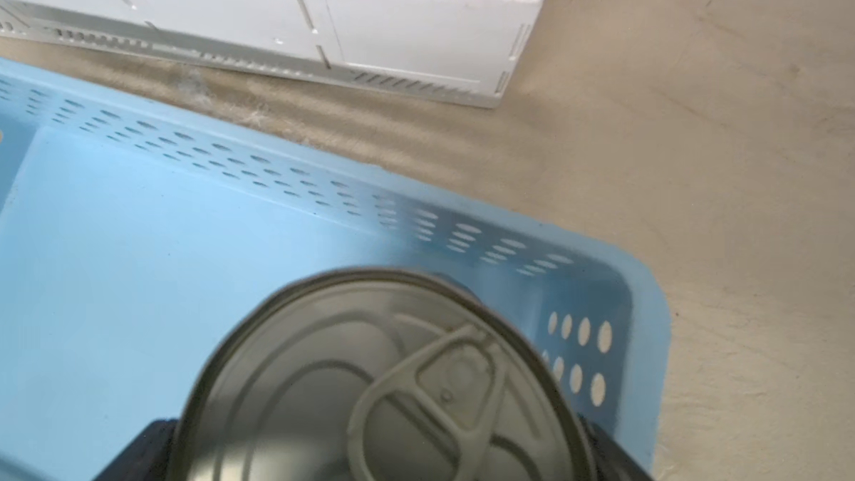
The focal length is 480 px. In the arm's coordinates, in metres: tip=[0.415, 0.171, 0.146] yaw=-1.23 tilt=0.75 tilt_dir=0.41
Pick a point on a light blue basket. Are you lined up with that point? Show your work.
Light blue basket: pixel (95, 221)
Where the gripper would land if lowered straight down: (395, 384)
Error right in the picture ≈ -0.151 m
Error up in the picture ≈ 0.070 m
Picture right, in the arm's axes = (cos(yaw), sin(yaw)) = (cos(-1.23), sin(-1.23)) = (0.334, -0.942)
Picture up, in the arm's axes = (-sin(yaw), cos(yaw)) = (0.942, 0.334)
Move = error right * picture right + error up * picture up = -0.151 * (0.334, -0.942) + 0.070 * (0.942, 0.334) = (0.016, 0.166) m
New position = tip + move = (0.415, 0.171) + (0.016, 0.166) = (0.431, 0.337) m
Length of the move = sqrt(0.016^2 + 0.166^2) = 0.167 m
Lined up (within 0.02 m)? 0.167 >= 0.02, so no
